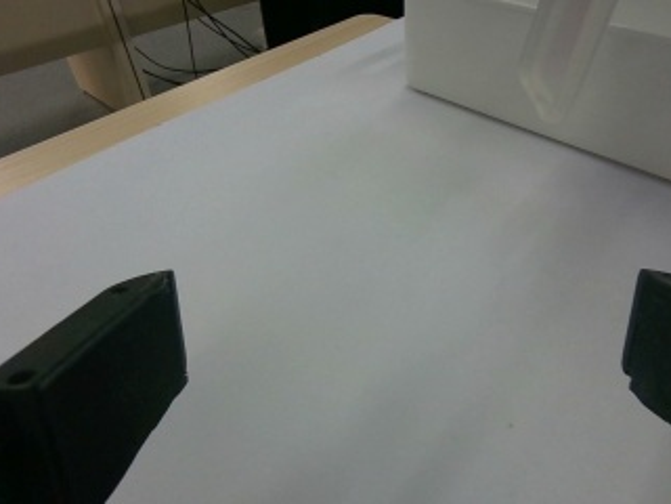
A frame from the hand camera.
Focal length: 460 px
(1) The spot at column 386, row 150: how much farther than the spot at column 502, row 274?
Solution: 98 mm
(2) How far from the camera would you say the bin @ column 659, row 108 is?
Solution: 287 mm
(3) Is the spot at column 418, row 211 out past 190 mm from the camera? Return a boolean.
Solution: true
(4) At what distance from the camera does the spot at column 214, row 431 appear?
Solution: 202 mm
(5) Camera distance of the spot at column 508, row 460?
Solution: 187 mm
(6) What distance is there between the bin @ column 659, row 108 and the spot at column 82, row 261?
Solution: 380 mm
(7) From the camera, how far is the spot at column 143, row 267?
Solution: 276 mm
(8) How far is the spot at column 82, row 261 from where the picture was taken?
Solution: 281 mm
